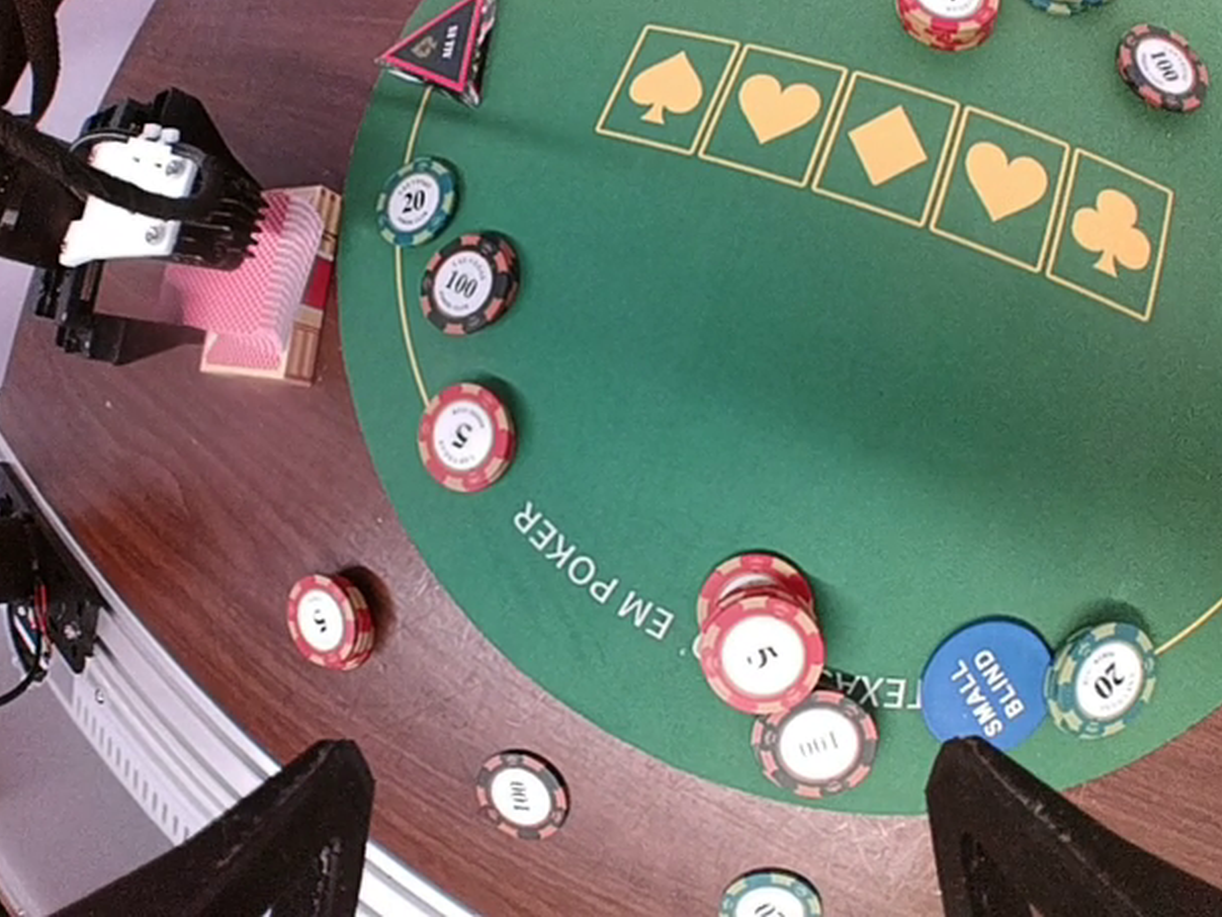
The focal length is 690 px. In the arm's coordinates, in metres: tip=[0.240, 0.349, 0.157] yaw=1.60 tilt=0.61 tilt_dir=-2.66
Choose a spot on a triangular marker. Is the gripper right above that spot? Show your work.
Triangular marker: pixel (444, 41)
Spot straight below the gripper: (762, 641)
Gap right in the image ≈ -0.131 m
Gap up in the image ≈ 0.255 m
Image right, in the arm's axes = (cos(yaw), sin(yaw)) = (cos(1.60), sin(1.60)) = (-0.029, 1.000)
Image up, in the arm's axes = (-sin(yaw), cos(yaw)) = (-1.000, -0.029)
Move = gap right · image right + gap up · image up = -0.131 · (-0.029, 1.000) + 0.255 · (-1.000, -0.029) = (-0.251, -0.138) m
Goal = tip + move = (0.240, 0.349) + (-0.251, -0.138) = (-0.011, 0.211) m
Distance to move = √((-0.251)² + (-0.138)²) = 0.286 m
Lined up (within 0.02 m)? 0.286 ≥ 0.02, so no
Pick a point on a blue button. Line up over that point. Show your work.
Blue button: pixel (988, 679)
Spot straight below the gripper: (762, 641)
Gap right in the image ≈ 0.076 m
Gap up in the image ≈ -0.019 m
Image right, in the arm's axes = (cos(yaw), sin(yaw)) = (cos(1.60), sin(1.60)) = (-0.029, 1.000)
Image up, in the arm's axes = (-sin(yaw), cos(yaw)) = (-1.000, -0.029)
Move = gap right · image right + gap up · image up = 0.076 · (-0.029, 1.000) + (-0.019) · (-1.000, -0.029) = (0.017, 0.077) m
Goal = tip + move = (0.240, 0.349) + (0.017, 0.077) = (0.257, 0.426) m
Distance to move = √(0.017² + 0.077²) = 0.079 m
Lined up before moving (within 0.02 m)? 0.079 ≥ 0.02, so no
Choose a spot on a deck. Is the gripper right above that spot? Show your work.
Deck: pixel (266, 290)
Spot straight below the gripper: (762, 641)
Gap right in the image ≈ -0.200 m
Gap up in the image ≈ 0.135 m
Image right, in the arm's axes = (cos(yaw), sin(yaw)) = (cos(1.60), sin(1.60)) = (-0.029, 1.000)
Image up, in the arm's axes = (-sin(yaw), cos(yaw)) = (-1.000, -0.029)
Move = gap right · image right + gap up · image up = -0.200 · (-0.029, 1.000) + 0.135 · (-1.000, -0.029) = (-0.129, -0.204) m
Goal = tip + move = (0.240, 0.349) + (-0.129, -0.204) = (0.111, 0.145) m
Distance to move = √((-0.129)² + (-0.204)²) = 0.241 m
Lined up (within 0.02 m)? 0.241 ≥ 0.02, so no
